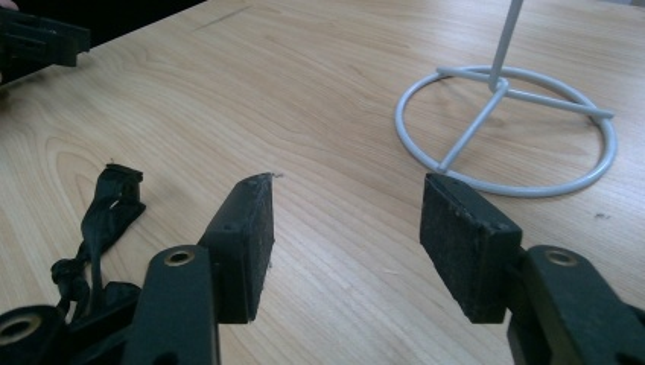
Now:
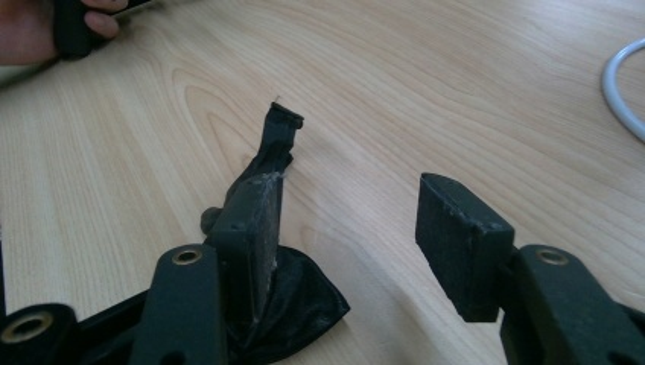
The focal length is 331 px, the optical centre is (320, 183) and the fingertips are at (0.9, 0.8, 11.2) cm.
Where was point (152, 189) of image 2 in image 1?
[14, 252]
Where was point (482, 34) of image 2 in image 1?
[317, 81]
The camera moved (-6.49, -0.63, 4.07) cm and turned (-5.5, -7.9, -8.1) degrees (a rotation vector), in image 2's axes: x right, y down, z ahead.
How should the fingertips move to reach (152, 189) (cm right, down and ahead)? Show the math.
Same point in image 1: (14, 252)
Lens distortion: small
With the camera's turn undone = (14, 252) rotated by (5.5, 7.9, 8.1) degrees = (88, 178)
Shift in x = 88 - 152 = -64 px
Pixels from centre = 88 - 320 = -232 px
Depth = (focal length * move right - pixels from centre * move ahead) / shift = (331 * (-6.49) - (-232) * 4.07) / (-64) = (-2148.19 - (-944.24)) / (-64) = -1203.95 / (-64) = 18.8 cm
Right of the camera = (x - centre x) * depth / focal length = (152 - 320) * 18.8 / 331 = -9.5 cm
Down from the camera = (y - centre y) * depth / focal length = (189 - 183) * 18.8 / 331 = 0.3 cm
From the fingertips = (right, down, depth) - fingertips = (-9.5, 0.3, 18.8) - (0.9, 0.8, 11.2) = (-10.4, -0.5, 7.6) cm
Between the fingers? no
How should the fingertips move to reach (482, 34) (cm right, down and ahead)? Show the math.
Same point in image 1: (317, 81)
Lens distortion: small
With the camera's turn undone = (317, 81) rotated by (5.5, 7.9, 8.1) degrees = (381, 48)
Shift in x = 381 - 482 = -101 px
Pixels from centre = 381 - 320 = 61 px
Depth = (focal length * move right - pixels from centre * move ahead) / shift = (331 * (-6.49) - 61 * 4.07) / (-101) = (-2148.19 - 248.27) / (-101) = -2396.46 / (-101) = 23.7 cm
Right of the camera ≈ 11.8 cm
Down from the camera ≈ -10.8 cm
From the fingertips = (right, down, depth) - fingertips = (11.8, -10.8, 23.7) - (0.9, 0.8, 11.2) = (10.9, -11.6, 12.5) cm
Between the fingers? no
